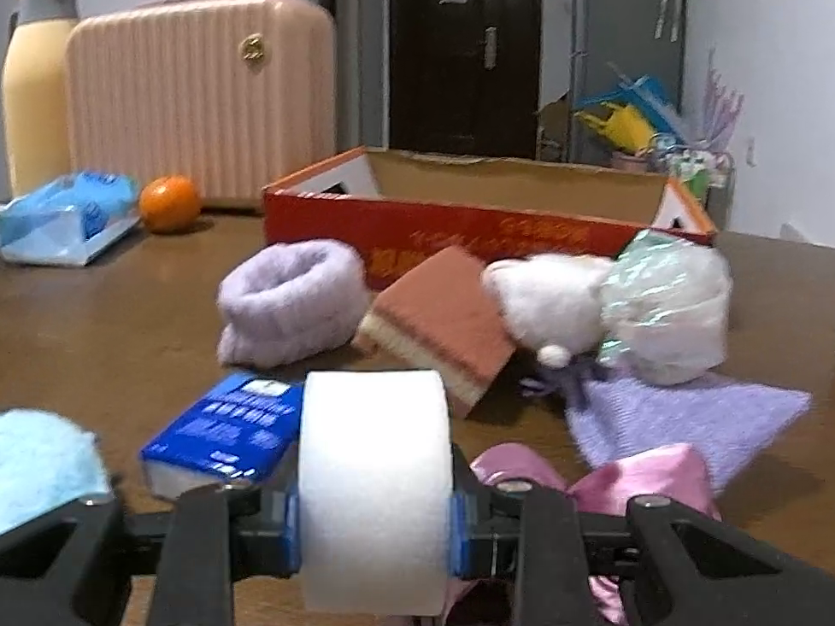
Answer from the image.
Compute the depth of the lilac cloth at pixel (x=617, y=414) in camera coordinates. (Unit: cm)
25.9
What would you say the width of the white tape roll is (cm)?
2.7
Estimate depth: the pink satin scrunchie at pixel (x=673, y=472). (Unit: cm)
17.6
